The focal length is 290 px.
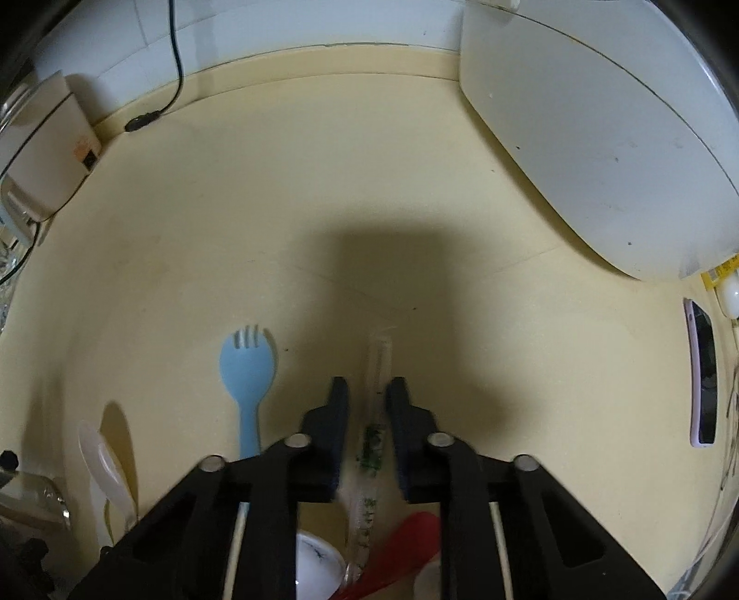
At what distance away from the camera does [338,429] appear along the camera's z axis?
0.085 meters

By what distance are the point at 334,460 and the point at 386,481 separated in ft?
0.176

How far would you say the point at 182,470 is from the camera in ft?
0.360

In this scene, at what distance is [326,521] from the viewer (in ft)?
0.344

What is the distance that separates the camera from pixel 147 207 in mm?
178

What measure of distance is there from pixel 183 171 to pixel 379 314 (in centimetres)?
22.0

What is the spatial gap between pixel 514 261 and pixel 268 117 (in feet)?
0.849

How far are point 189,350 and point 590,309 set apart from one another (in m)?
0.246

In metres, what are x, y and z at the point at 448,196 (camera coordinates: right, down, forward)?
(0.055, -0.081, 0.176)

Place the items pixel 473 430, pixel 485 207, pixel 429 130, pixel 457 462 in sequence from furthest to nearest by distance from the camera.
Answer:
1. pixel 429 130
2. pixel 485 207
3. pixel 473 430
4. pixel 457 462

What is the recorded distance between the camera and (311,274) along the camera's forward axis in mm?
152

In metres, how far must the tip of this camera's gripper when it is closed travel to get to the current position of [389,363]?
0.018

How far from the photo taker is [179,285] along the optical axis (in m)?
0.150

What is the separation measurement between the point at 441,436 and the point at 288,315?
0.320 ft

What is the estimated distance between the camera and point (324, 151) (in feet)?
0.636

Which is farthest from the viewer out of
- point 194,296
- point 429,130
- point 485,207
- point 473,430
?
point 429,130

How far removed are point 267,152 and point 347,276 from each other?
0.462ft

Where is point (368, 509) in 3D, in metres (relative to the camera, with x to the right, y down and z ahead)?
(0.001, 0.086, 0.105)

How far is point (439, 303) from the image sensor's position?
0.146 m

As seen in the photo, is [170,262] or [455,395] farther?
[170,262]

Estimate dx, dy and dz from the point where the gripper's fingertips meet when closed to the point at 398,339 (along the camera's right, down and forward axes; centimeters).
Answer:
(1.4, -2.5, 0.9)

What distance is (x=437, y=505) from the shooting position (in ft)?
0.352

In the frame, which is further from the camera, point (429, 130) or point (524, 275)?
point (429, 130)

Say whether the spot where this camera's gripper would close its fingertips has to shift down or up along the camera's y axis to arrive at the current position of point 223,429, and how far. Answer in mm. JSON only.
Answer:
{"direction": "down", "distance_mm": 20}

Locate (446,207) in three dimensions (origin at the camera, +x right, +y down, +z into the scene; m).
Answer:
(0.053, -0.071, 0.172)

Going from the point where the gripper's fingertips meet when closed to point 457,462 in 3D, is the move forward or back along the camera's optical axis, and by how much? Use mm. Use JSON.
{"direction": "back", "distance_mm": 63}

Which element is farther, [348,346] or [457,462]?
[348,346]
